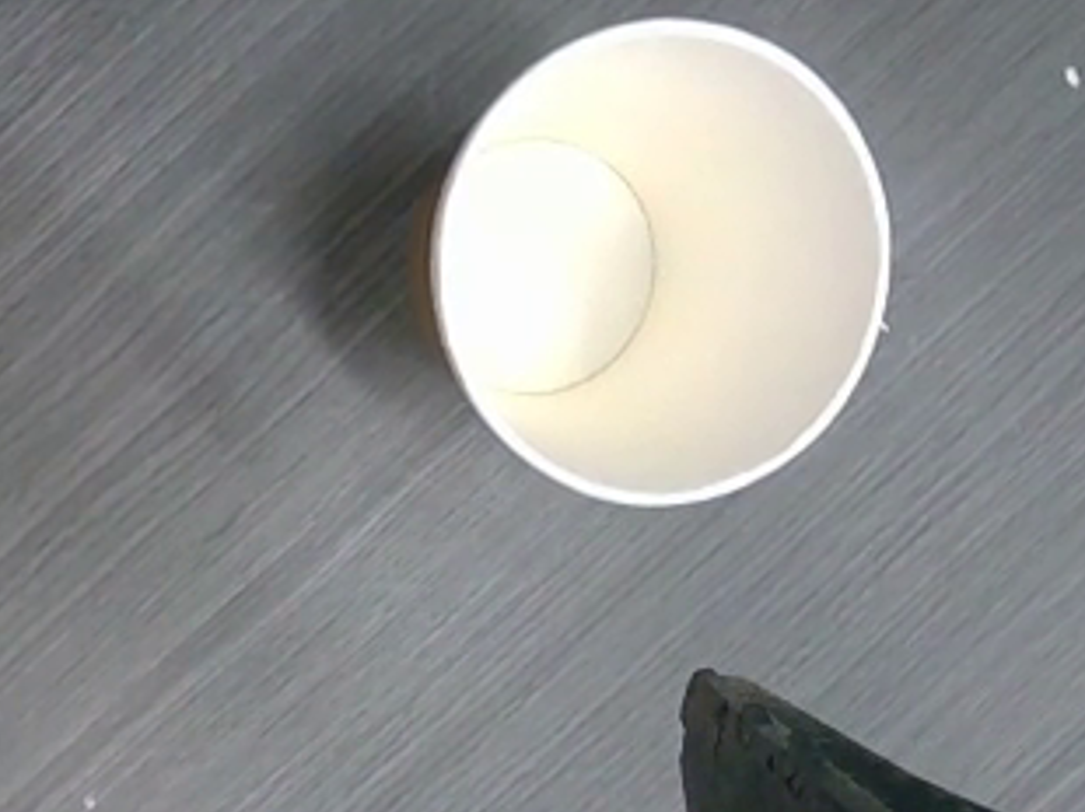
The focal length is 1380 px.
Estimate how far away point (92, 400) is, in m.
0.328
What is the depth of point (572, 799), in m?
0.368
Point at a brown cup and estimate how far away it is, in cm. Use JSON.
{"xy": [663, 260], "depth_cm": 33.5}
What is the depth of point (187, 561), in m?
0.339
